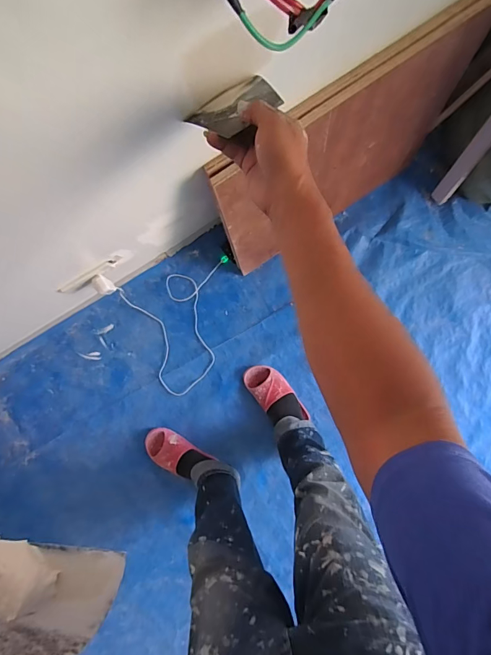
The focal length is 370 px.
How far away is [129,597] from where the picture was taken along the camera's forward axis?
4.051 ft

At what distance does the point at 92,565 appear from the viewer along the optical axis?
0.236 metres

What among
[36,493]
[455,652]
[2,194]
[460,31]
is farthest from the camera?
[36,493]

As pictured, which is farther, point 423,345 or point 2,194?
point 423,345

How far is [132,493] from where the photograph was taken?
3.853 feet

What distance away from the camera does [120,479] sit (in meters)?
1.168

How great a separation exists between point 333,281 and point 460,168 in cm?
95.6

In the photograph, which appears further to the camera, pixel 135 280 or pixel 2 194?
pixel 135 280

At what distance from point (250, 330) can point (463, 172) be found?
2.440 feet

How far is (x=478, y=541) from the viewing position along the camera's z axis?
190mm

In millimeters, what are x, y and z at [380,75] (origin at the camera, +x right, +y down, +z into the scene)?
(234, -435, 663)

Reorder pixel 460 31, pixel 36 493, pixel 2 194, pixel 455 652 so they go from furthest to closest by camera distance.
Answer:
pixel 36 493 > pixel 460 31 > pixel 2 194 > pixel 455 652

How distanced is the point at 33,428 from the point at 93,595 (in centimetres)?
107.1

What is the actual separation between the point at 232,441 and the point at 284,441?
0.706 feet

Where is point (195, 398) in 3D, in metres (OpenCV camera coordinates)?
(-0.158, 0.228, 1.173)

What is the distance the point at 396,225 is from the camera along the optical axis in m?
1.164

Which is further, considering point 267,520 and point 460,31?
point 267,520

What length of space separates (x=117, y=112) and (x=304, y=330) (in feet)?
0.958

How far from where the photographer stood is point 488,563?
7.14 inches

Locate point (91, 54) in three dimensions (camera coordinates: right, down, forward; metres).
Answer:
(-0.126, -0.223, 0.313)

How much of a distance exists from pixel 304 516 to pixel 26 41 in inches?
29.85

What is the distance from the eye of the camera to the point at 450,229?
117.2 cm

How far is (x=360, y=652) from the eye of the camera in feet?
1.459
